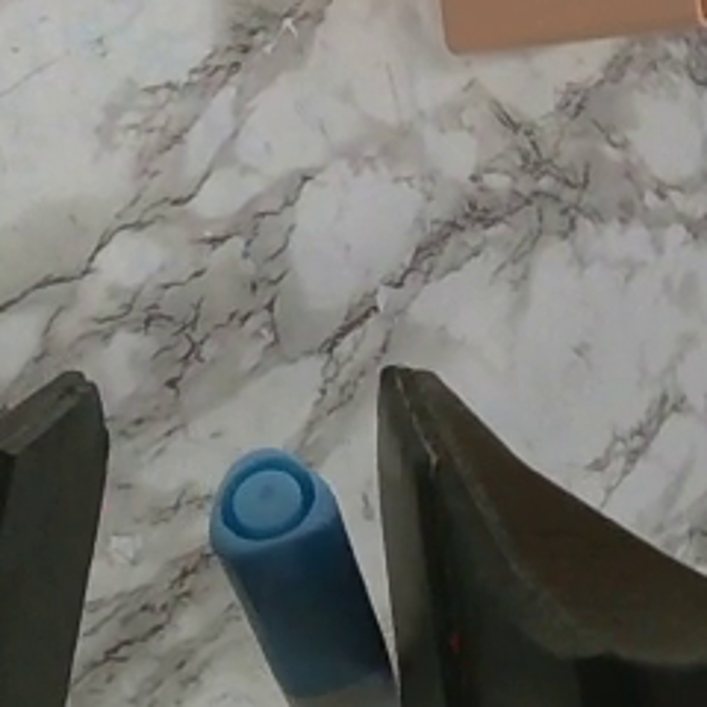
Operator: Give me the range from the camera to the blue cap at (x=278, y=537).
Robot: Roughly 110 mm.
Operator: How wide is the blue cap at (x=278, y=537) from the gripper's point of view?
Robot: Somewhere near 12 mm.
